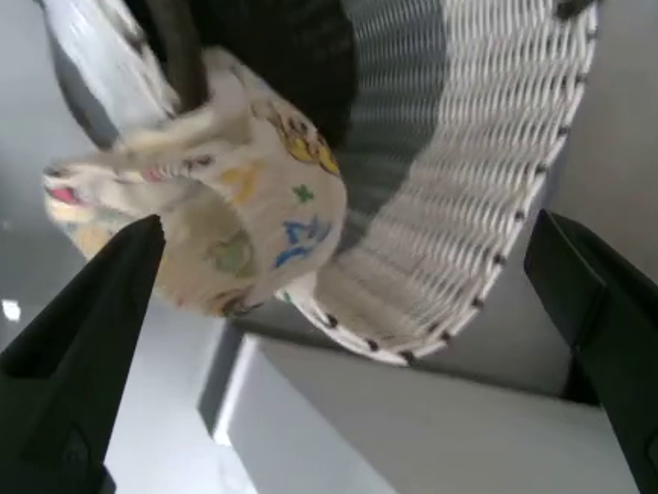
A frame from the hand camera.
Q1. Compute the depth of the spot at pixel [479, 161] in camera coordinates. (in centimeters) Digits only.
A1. 39.3

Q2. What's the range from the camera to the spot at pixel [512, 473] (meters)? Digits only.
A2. 0.474

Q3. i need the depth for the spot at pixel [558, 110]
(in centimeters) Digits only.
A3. 34.7

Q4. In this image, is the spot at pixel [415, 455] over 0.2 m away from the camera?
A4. Yes

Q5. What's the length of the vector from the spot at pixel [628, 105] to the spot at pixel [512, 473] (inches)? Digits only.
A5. 27.6

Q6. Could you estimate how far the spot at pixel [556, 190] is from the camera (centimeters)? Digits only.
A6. 94.5

